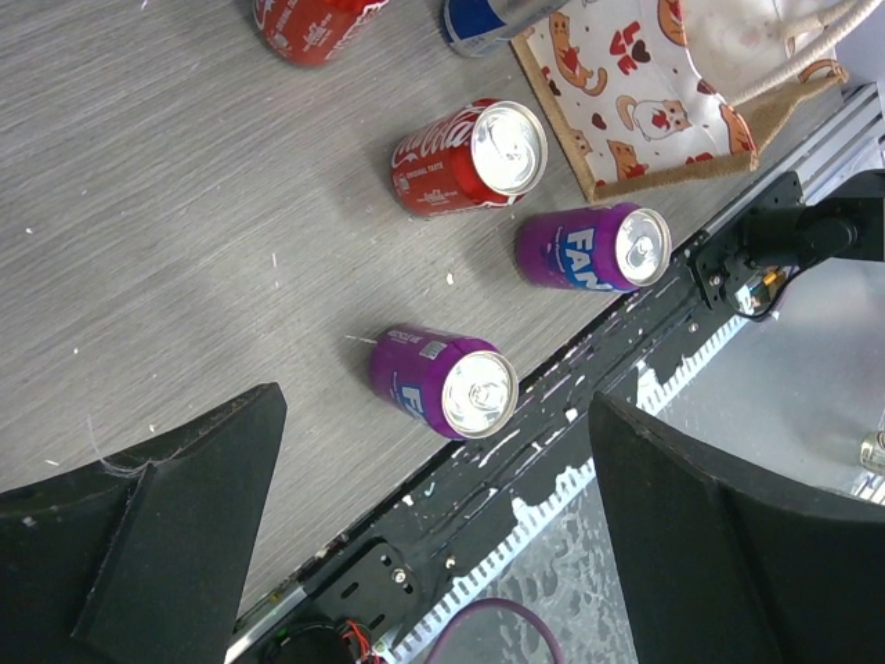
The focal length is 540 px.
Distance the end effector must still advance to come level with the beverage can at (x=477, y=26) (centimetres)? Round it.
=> Approx. 33 centimetres.
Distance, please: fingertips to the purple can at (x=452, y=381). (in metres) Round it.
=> About 0.17 metres.
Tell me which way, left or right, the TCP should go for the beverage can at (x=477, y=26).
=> From what I can see, right.
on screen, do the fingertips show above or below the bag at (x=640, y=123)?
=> The fingertips appear below the bag at (x=640, y=123) in the image.
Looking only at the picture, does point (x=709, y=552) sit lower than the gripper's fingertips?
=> Yes.
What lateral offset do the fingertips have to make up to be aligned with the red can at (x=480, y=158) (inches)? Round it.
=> 1 inch to the right.
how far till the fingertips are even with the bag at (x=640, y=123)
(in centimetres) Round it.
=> The bag at (x=640, y=123): 29 centimetres.
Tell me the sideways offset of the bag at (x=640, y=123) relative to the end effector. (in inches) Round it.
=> 6 inches to the right or so.
